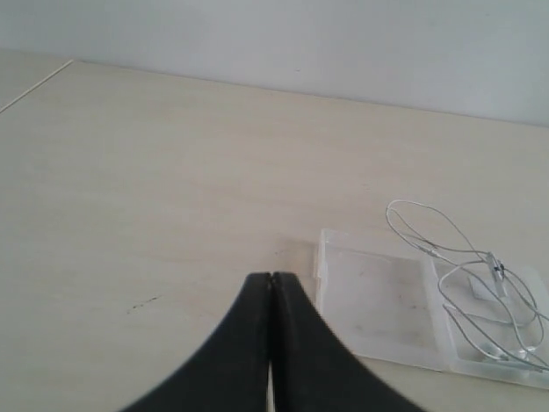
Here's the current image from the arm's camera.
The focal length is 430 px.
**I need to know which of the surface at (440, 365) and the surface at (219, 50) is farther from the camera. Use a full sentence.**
From the camera's viewpoint, the farther of the surface at (440, 365) and the surface at (219, 50) is the surface at (219, 50).

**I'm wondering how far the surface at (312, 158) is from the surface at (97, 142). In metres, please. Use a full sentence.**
A string stretched from the surface at (97, 142) to the surface at (312, 158) would measure 0.252 metres.

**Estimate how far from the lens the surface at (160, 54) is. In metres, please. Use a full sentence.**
By my estimate, the surface at (160, 54) is 0.649 metres from the camera.

